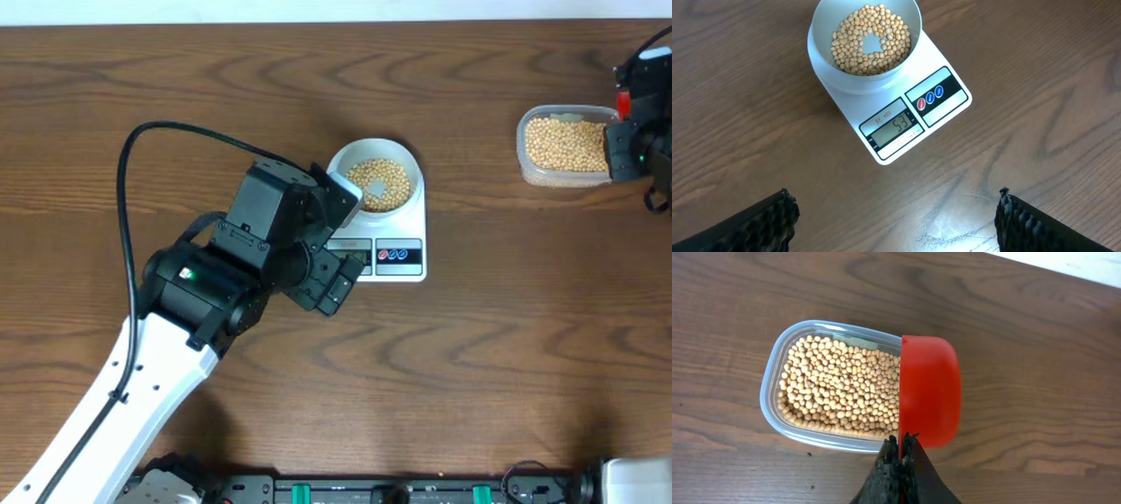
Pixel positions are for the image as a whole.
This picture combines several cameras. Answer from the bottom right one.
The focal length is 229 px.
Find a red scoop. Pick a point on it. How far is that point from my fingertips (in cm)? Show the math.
Where the fingertips would meet: at (893, 459), depth: about 9.5 cm
Red scoop: at (929, 398), depth: about 10.2 cm
Forward = object depth - fingertip depth = 10.2 - 9.5 = 0.7 cm
Right of the fingertips: about 1.6 cm
Down from the fingertips: about -2.5 cm
Total distance = sqrt(forward^2 + right^2 + down^2) = sqrt(0.7^2 + 1.6^2 + (-2.5)^2) = 3.0 cm
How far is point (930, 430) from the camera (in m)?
0.103
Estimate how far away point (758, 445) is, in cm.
25.3
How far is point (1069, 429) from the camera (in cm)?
34.9
